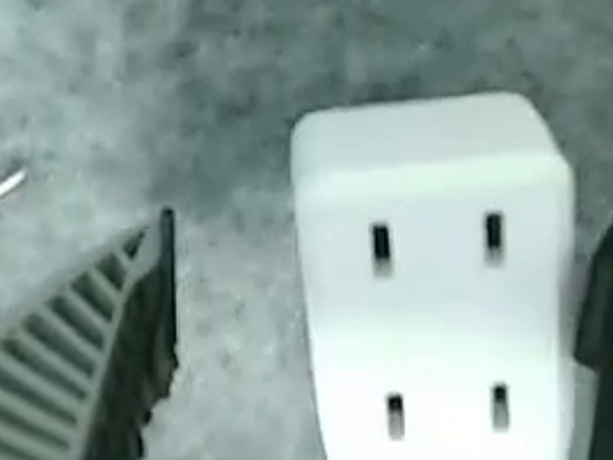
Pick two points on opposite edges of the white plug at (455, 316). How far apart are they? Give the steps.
Physical size ≈ 2.7 cm
Opposite edges: (309, 331), (566, 305)
Apparent size = √((566 - 309)² + (331 - 305)²) = 258 px
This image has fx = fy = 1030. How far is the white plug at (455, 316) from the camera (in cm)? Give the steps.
Distance from the camera = focal length · physical size / apparent size = 1030 · 2.7 / 258 = 10.8 cm
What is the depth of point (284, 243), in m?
0.130
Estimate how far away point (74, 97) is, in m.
0.123
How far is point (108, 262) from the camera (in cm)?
11.3
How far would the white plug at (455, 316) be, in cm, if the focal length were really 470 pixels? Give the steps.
Distance from the camera = focal length · physical size / apparent size = 470 · 2.7 / 258 = 4.9 cm
